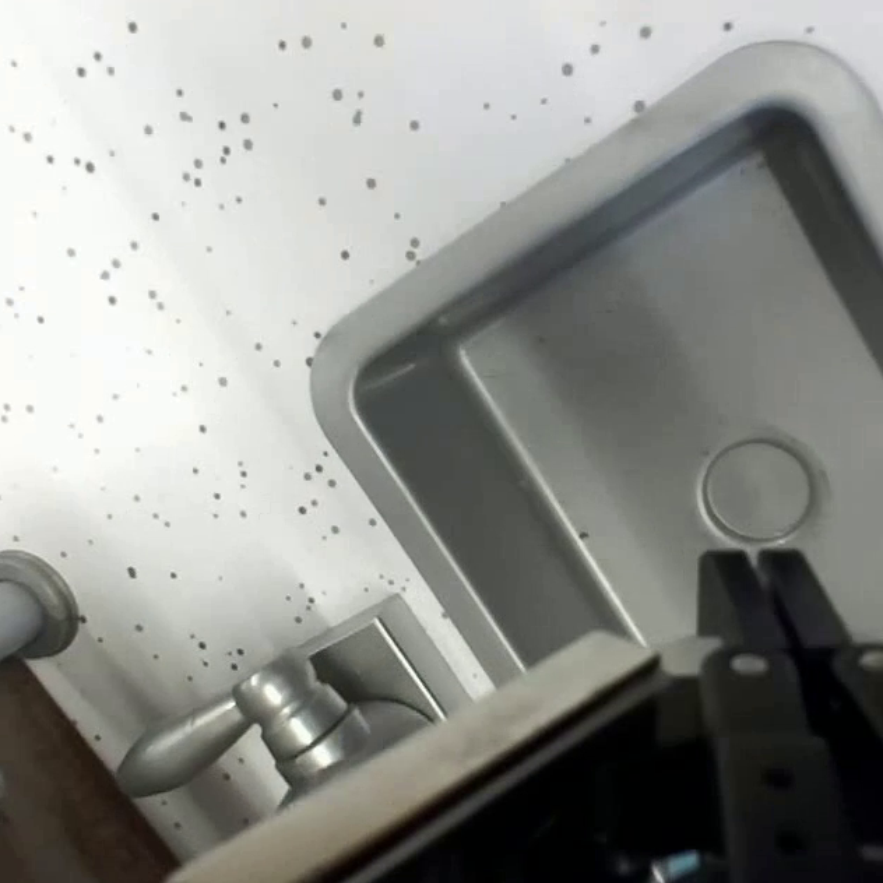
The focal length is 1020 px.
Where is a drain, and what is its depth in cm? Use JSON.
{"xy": [759, 479], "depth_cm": 37.5}
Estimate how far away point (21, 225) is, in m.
0.357
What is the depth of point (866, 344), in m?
0.347
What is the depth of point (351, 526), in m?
0.357
